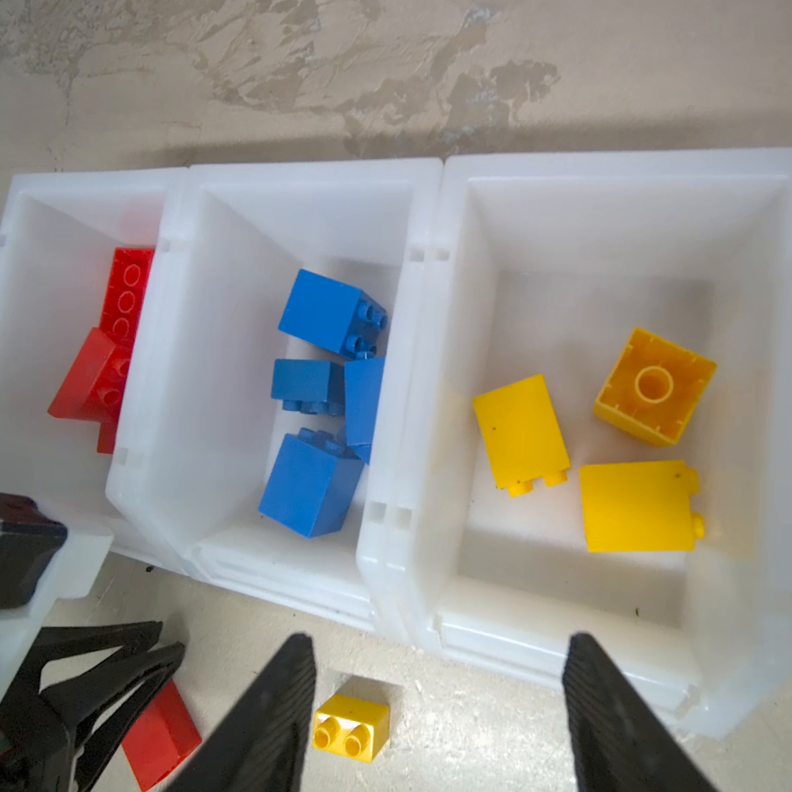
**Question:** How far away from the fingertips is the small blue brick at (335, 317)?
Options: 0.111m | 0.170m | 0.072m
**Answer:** 0.170m

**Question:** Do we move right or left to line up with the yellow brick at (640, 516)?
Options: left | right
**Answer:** right

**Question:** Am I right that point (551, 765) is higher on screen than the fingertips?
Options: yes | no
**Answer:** no

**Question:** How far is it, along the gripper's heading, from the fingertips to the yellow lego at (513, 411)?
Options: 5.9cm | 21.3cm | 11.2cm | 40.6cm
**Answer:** 11.2cm

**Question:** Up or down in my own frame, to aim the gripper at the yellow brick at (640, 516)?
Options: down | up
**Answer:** down

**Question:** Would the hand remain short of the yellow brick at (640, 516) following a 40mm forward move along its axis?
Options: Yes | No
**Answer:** Yes

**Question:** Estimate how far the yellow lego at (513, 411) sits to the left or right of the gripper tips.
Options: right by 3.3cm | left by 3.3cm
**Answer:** right by 3.3cm

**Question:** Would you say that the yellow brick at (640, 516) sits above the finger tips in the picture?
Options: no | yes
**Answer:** yes

